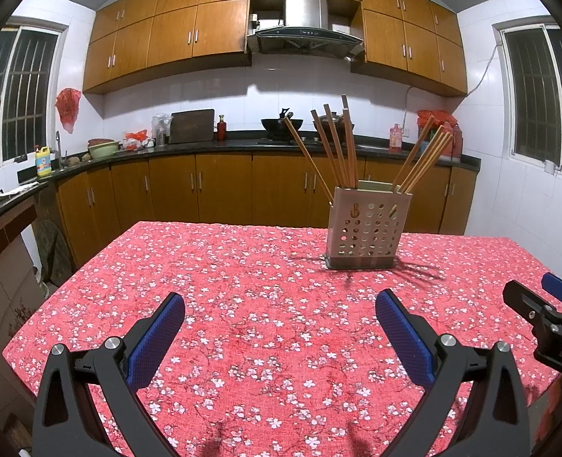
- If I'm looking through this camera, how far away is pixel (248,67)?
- 163.4 cm
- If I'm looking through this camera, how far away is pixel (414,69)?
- 130.8 cm
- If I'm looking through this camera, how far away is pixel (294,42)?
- 132.2 cm
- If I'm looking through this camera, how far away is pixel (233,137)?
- 185.0 cm
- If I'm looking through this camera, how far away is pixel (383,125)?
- 183.9 cm
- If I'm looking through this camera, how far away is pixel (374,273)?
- 37.2 cm
